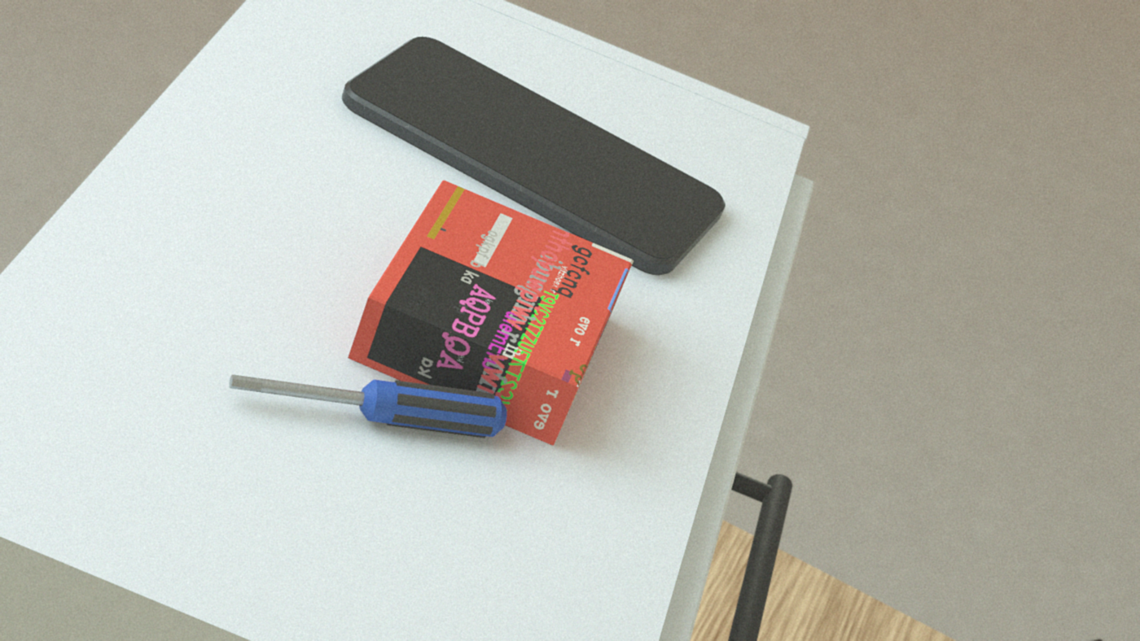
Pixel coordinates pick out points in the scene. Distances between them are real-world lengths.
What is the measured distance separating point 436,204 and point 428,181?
0.216ft

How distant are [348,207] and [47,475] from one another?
201 mm

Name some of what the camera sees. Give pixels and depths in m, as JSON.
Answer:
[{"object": "phone", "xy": [536, 153], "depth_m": 0.863}, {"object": "screwdriver", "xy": [401, 403], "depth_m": 0.701}]

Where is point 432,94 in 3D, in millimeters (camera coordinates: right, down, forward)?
(-56, -93, 873)

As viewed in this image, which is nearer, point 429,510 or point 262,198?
point 429,510

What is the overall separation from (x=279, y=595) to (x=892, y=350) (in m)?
2.738

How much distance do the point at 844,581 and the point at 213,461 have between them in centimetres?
221.8

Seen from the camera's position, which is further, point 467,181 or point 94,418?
point 467,181

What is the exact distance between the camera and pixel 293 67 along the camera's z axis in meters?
0.871

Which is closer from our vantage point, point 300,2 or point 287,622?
point 287,622

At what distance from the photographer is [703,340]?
0.810m

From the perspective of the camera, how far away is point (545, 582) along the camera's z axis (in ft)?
2.208

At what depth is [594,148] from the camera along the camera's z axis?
34.70 inches

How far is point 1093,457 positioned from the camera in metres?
3.247

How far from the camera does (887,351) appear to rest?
10.819ft

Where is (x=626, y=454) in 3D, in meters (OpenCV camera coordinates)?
(0.020, 0.046, 0.738)

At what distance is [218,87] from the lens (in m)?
0.841

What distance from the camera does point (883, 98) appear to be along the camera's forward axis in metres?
3.994
